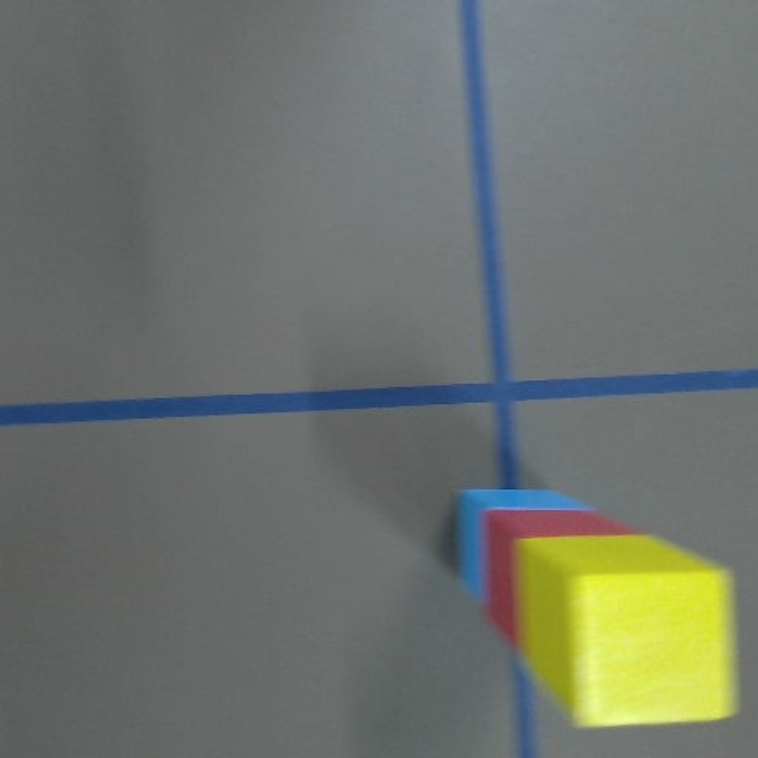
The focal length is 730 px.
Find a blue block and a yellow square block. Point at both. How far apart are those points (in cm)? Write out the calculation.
Blue block: at (476, 501), depth ≈ 34.0 cm
Yellow square block: at (626, 615), depth ≈ 22.1 cm
Gap across the image ≈ 2.4 cm
Depth gap = 34.0 - 22.1 = 11.9 cm
Straight-line distance = √(gap across the image² + depth gap²) = √(2.4² + 11.9²) = 12.1 cm
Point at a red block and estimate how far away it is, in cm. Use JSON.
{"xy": [507, 525], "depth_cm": 29.3}
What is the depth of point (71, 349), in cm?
35.1
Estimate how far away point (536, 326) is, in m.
0.362
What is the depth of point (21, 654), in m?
0.358
